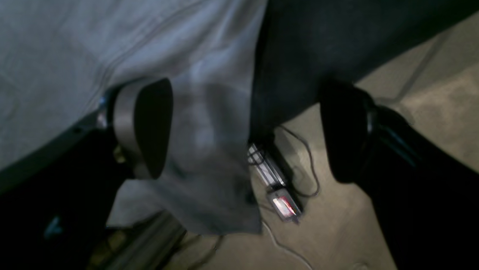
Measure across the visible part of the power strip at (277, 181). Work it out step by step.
True size ≈ 8.8 cm
Edge pixels: (266, 187), (287, 177)
Size in the image = √((287 - 266)² + (187 - 177)²) = 23 px
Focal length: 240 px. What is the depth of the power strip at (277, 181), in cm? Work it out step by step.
Depth = focal length × true size / size in the image = 240 × 8.8 / 23 = 91.8 cm
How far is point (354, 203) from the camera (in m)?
0.877
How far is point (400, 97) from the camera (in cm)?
74.0
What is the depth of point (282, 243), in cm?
102.7
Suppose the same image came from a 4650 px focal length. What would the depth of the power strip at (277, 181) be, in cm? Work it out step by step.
Depth = focal length × true size / size in the image = 4650 × 8.8 / 23 = 1779.1 cm
